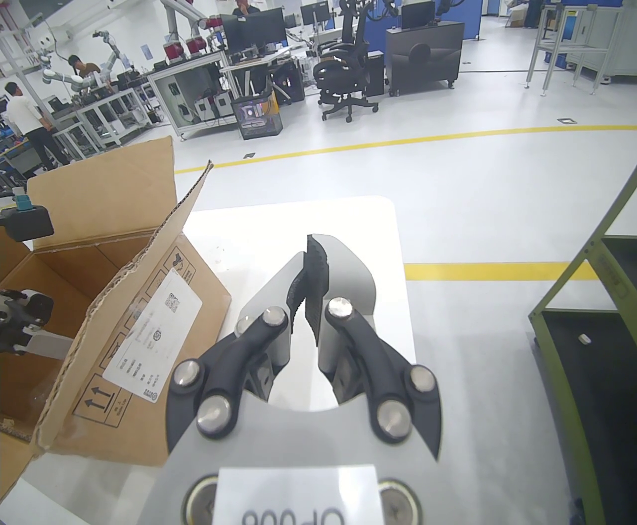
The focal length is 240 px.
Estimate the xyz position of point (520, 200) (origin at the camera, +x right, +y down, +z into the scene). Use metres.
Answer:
(1.140, -0.302, 1.172)

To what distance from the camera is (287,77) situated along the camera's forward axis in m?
3.281

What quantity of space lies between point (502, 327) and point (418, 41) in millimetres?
3095

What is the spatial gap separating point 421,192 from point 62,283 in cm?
158.6

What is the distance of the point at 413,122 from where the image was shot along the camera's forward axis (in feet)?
6.736

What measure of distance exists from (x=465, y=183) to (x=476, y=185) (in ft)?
0.207

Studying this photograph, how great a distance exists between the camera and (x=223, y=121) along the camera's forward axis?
125.52 inches

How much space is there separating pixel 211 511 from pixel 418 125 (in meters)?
2.513

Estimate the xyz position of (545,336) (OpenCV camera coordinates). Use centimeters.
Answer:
(68.1, 22.3, 61.6)

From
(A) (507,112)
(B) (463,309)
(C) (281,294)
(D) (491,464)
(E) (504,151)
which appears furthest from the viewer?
(A) (507,112)

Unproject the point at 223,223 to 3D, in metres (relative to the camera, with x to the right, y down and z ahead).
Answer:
(-0.191, -0.076, 0.558)

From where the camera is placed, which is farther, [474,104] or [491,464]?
[474,104]

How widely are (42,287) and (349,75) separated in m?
2.846

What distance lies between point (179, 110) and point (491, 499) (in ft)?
14.526

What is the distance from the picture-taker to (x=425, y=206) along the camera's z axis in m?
1.332

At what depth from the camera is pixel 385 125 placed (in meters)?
2.173

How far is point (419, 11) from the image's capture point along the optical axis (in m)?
2.289

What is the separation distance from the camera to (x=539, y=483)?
53.8 centimetres

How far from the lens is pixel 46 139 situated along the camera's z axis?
328.6 cm

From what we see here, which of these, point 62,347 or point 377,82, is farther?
point 377,82

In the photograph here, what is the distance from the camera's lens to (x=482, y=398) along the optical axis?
2.313 ft

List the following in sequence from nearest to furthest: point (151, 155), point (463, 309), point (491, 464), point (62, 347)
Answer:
point (62, 347) → point (151, 155) → point (491, 464) → point (463, 309)

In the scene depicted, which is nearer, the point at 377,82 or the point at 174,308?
the point at 174,308
